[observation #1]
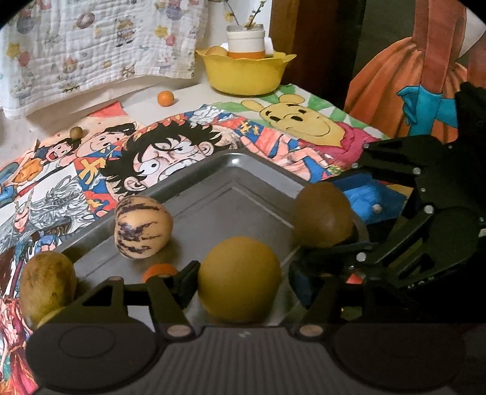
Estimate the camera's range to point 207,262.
5.2 inches
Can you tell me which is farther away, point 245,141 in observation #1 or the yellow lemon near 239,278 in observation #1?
Point 245,141 in observation #1
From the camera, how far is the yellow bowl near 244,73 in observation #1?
15.1 inches
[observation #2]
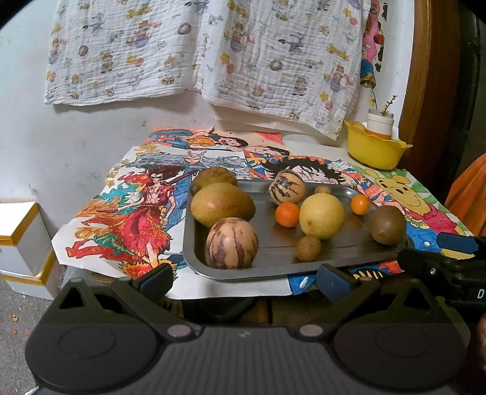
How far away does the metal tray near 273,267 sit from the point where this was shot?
7.9 inches
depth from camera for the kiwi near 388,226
9.7 inches
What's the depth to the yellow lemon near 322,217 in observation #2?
9.4 inches
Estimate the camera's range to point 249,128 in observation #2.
24.3 inches
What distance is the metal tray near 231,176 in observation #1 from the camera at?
10.3 inches
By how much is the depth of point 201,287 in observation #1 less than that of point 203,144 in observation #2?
15.8 inches
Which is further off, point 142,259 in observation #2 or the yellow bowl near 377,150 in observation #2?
The yellow bowl near 377,150 in observation #2
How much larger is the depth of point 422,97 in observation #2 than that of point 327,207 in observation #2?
8.7 inches
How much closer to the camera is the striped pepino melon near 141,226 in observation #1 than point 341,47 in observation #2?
12.3 inches
